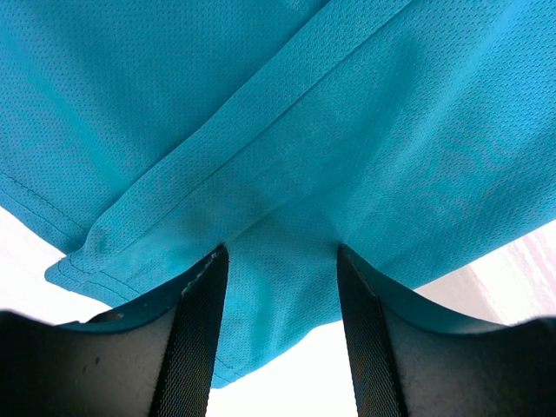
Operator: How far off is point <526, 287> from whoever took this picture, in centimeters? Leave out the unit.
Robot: 15.5
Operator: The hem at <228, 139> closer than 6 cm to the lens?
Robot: No.
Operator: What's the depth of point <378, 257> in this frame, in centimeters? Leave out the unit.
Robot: 15.1
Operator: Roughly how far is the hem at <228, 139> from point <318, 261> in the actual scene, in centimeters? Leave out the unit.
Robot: 6.7
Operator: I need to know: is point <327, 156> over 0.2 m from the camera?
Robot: No.
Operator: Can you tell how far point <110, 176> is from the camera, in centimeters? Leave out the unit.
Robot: 13.8
